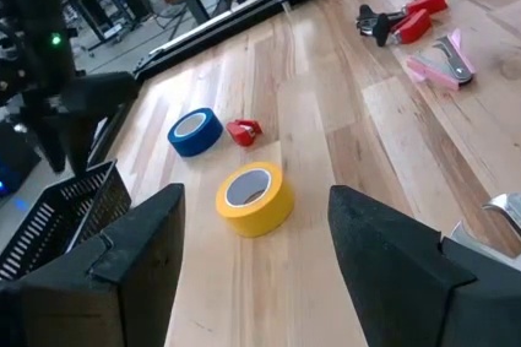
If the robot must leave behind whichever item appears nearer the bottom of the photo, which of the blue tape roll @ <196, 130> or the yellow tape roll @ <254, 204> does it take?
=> The blue tape roll
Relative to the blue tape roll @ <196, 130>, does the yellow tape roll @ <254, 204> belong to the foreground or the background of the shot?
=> The foreground
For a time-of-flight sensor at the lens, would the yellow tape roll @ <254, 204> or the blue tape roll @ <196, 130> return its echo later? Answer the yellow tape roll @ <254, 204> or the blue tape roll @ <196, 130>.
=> The blue tape roll
